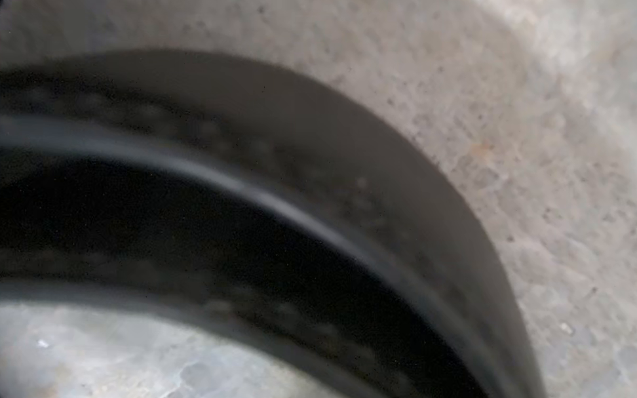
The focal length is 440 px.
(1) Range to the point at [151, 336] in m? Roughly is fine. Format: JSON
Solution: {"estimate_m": 0.10}
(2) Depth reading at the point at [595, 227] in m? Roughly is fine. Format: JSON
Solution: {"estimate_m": 0.07}
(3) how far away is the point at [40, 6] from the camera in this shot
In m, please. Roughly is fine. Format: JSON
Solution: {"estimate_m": 0.08}
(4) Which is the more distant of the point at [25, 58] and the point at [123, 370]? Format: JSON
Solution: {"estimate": "point at [123, 370]"}
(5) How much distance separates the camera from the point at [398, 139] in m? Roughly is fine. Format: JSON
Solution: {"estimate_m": 0.07}
